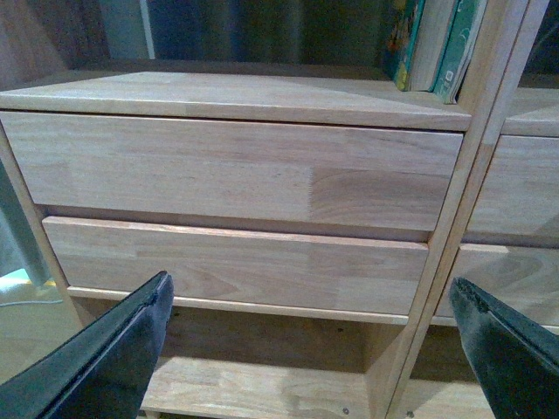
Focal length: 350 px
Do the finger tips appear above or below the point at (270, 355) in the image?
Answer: above
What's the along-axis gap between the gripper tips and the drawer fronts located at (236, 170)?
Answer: 12.7 in
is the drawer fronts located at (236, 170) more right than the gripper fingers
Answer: nope
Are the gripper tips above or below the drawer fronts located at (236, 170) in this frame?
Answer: below
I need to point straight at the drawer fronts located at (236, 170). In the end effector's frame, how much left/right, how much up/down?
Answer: left by 2.4 in and down by 3.9 in
